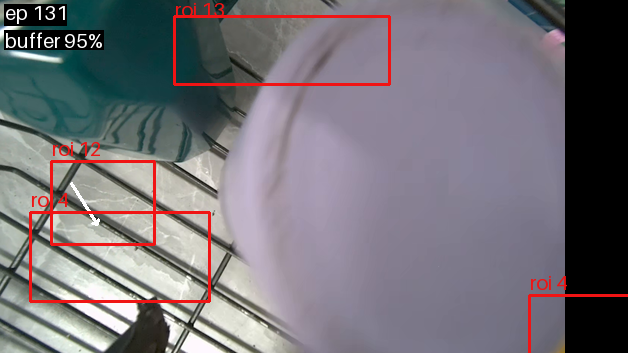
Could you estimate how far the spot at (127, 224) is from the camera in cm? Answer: 17.1 cm.
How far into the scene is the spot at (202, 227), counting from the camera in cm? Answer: That's 18.0 cm.
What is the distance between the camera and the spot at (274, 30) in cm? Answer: 18.9 cm from the camera.
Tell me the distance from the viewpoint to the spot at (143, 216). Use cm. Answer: 17.3 cm or so.
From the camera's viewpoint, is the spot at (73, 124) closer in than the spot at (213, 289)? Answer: yes
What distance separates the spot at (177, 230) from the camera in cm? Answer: About 17.7 cm from the camera.
